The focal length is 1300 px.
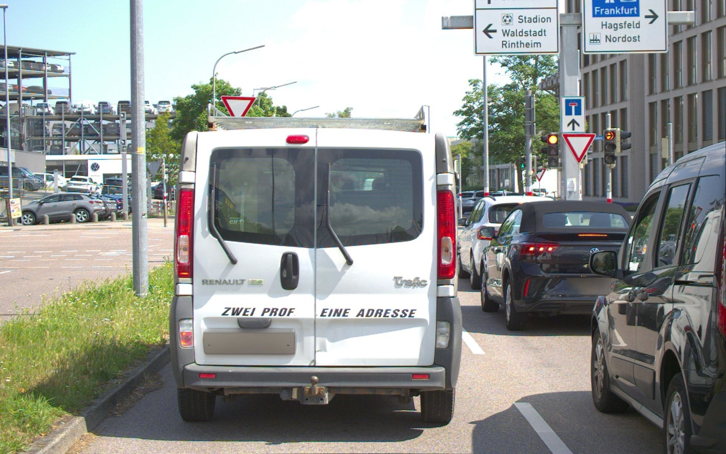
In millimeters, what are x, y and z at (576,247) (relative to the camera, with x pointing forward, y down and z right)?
(14381, 283, 2393)

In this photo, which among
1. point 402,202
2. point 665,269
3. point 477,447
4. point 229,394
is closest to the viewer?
point 665,269

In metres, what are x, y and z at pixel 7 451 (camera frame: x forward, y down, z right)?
(6.97, 1.22, -1.90)

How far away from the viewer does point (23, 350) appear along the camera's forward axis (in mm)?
11204

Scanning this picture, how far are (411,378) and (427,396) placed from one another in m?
0.84

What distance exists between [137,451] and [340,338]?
1404 mm

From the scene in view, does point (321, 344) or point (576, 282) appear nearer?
point (321, 344)

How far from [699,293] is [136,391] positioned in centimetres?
480

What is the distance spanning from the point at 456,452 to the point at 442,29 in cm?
2471

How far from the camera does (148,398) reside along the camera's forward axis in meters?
9.80

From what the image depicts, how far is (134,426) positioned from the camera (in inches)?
340

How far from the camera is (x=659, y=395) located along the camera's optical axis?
7301mm

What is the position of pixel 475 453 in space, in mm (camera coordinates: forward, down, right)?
(7823, 1383, 691)

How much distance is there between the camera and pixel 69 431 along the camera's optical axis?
7.82 metres

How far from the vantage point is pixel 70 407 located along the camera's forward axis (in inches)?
332

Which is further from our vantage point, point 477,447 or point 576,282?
point 576,282

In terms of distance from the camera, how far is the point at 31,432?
750 cm

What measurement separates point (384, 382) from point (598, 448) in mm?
1404

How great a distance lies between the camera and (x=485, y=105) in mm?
74234

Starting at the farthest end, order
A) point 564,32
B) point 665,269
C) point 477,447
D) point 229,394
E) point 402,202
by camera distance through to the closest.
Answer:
point 564,32 > point 402,202 > point 229,394 > point 477,447 > point 665,269

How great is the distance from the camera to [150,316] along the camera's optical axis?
41.9ft

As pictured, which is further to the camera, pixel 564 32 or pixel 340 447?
pixel 564 32

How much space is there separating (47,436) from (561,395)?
13.9 ft
